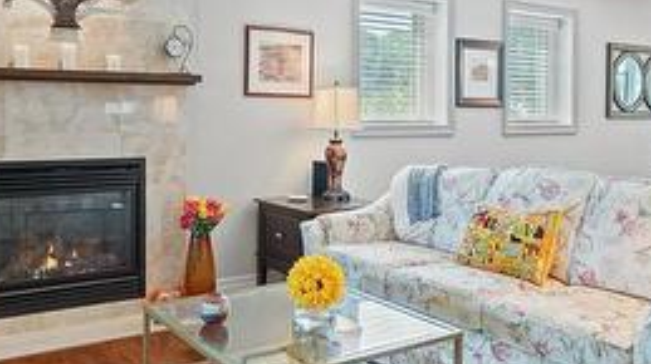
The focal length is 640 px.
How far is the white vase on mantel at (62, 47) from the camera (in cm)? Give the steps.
Edge pixels: (64, 26), (64, 70)
Actual size ~ 23.5 cm
Size in pixels = 70 - 26 = 44 px
Depth = focal length * actual size / size in pixels = 640 * 23.5 / 44 = 341.8 cm
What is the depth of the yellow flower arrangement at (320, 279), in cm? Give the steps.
Edge pixels: (286, 283), (347, 283)
Actual size ~ 20.0 cm
Size in pixels = 347 - 286 = 61 px
Depth = focal length * actual size / size in pixels = 640 * 20.0 / 61 = 209.8 cm
